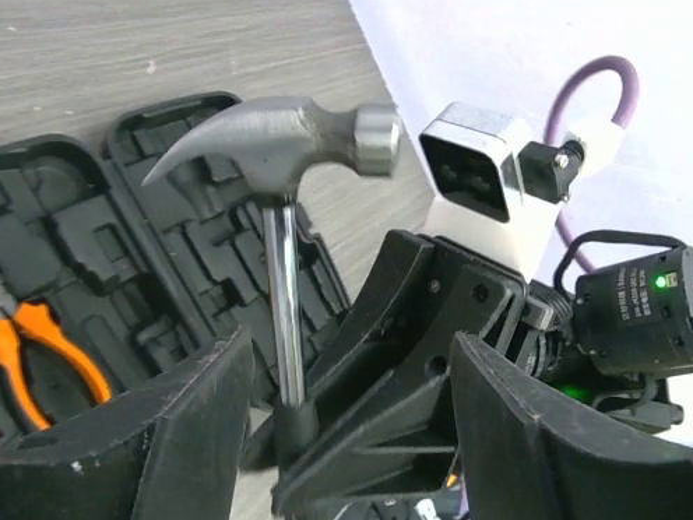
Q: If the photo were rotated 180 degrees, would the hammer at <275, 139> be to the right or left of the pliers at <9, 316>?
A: left
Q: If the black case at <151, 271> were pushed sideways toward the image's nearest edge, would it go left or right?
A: left
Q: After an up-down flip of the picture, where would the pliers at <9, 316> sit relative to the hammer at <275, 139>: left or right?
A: left
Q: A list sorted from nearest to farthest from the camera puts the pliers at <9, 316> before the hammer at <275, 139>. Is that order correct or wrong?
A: wrong
